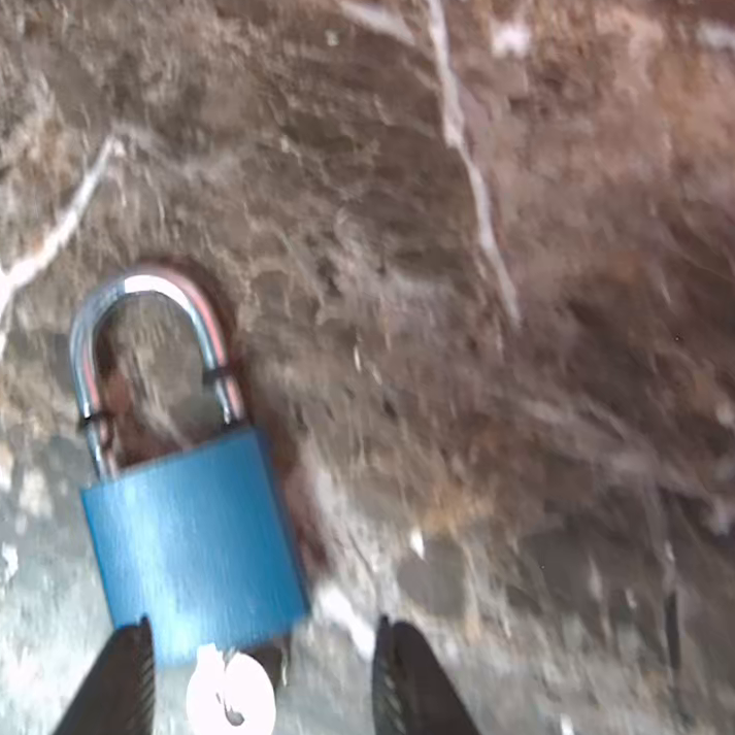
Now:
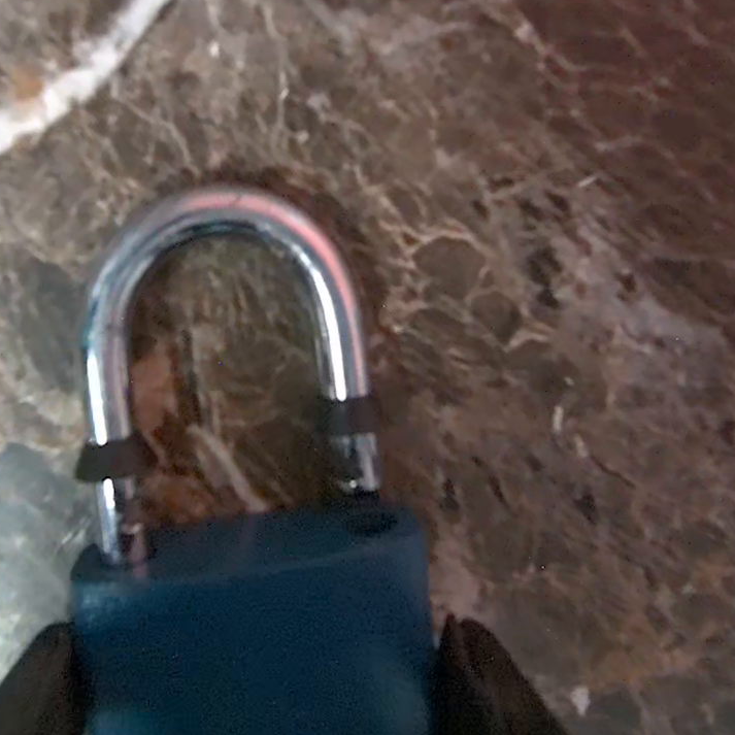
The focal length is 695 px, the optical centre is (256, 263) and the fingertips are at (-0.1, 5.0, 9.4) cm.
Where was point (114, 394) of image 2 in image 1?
[91, 389]
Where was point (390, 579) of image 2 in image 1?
[244, 454]
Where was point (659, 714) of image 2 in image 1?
[477, 550]
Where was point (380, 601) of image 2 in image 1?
[235, 471]
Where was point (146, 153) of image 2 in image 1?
[98, 263]
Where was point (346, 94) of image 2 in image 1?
[195, 206]
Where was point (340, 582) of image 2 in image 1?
[210, 463]
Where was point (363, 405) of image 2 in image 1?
[224, 371]
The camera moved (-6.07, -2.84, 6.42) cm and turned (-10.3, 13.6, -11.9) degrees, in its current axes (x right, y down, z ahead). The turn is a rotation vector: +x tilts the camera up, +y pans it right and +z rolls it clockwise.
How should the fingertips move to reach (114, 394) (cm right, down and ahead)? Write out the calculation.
Same point in image 1: (91, 389)
Lens distortion: small
Corrected for the turn = (91, 389) rotated by (10.3, -13.6, 11.9) degrees = (-105, 211)
Disparity in x = -105 - 114 = -219 px
Pixels from centre = -105 - 256 = -361 px
Depth = (focal length * move right - pixels from centre * move ahead) / disparity = (695 * (-6.07) - (-361) * 6.42) / (-219) = (-4218.65 - (-2317.62)) / (-219) = -1901.03 / (-219) = 8.7 cm
Right of the camera = (x - centre x) * depth / focal length = (114 - 256) * 8.7 / 695 = -1.8 cm
Down from the camera = (y - centre y) * depth / focal length = (394 - 263) * 8.7 / 695 = 1.6 cm
Offset = (right, down, depth) - fingertips = (-1.8, 1.6, 8.7) - (-0.1, 5.0, 9.4) = (-1.7, -3.4, -0.7) cm
Would closing now pinch that exact spot? no
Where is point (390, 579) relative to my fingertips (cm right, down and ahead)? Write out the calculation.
Same point in image 1: (244, 454)
Lens distortion: small
Corrected for the turn = (244, 454) rotated by (10.3, -13.6, 11.9) degrees = (52, 306)
Disparity in x = 52 - 390 = -338 px
Pixels from centre = 52 - 256 = -204 px
Depth = (focal length * move right - pixels from centre * move ahead) / disparity = (695 * (-6.07) - (-204) * 6.42) / (-338) = (-4218.65 - (-1309.68)) / (-338) = -2908.97 / (-338) = 8.6 cm
Right of the camera ~ 1.7 cm
Down from the camera ~ 3.7 cm
Offset = (right, down, depth) - fingertips = (1.7, 3.7, 8.6) - (-0.1, 5.0, 9.4) = (1.8, -1.3, -0.8) cm
Would closing now pinch that exact spot? maybe
